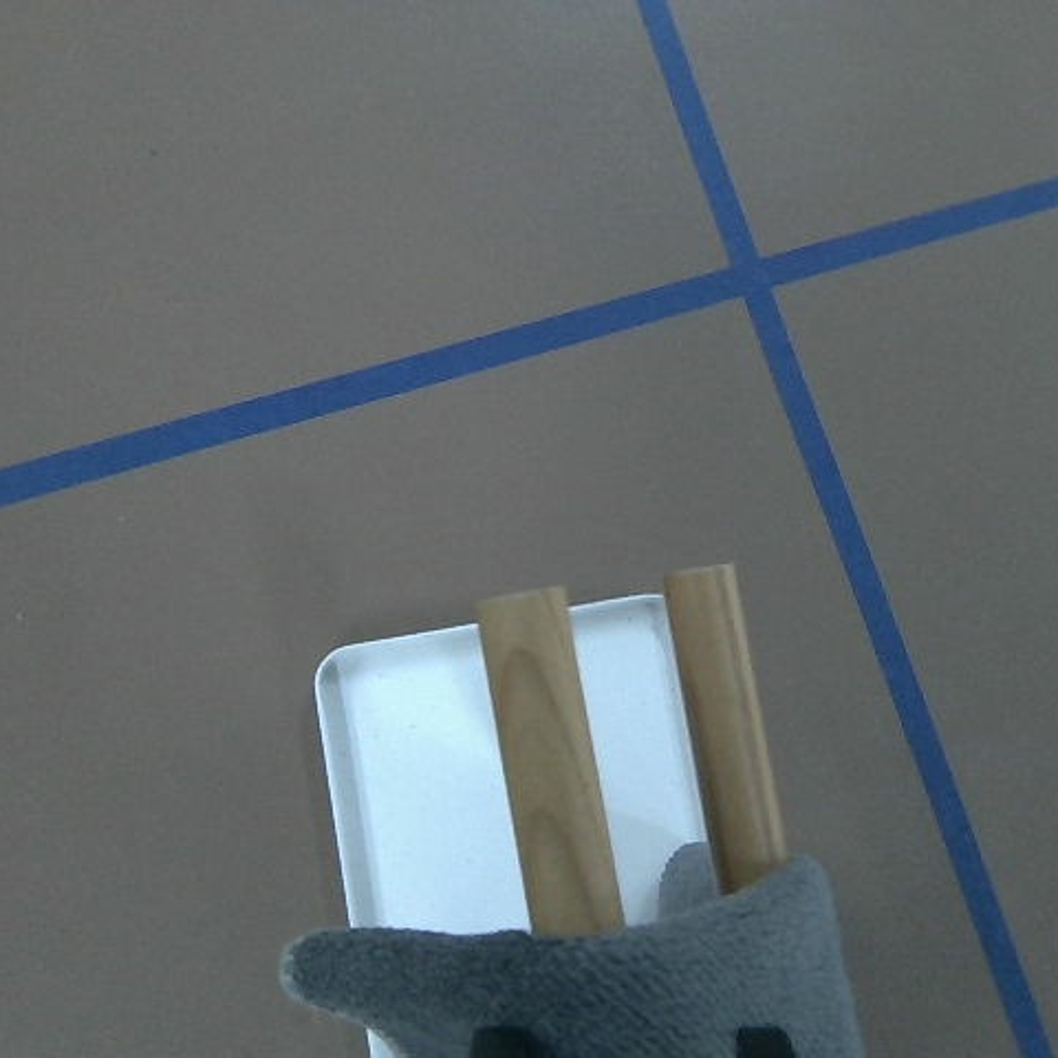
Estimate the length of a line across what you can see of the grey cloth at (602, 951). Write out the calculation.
True size ≈ 10.3 cm
Opposite edges: (287, 951), (838, 951)
Apparent size = 838 - 287 = 551 px
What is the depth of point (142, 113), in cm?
29.6
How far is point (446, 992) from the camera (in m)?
0.161
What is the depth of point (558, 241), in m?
0.316
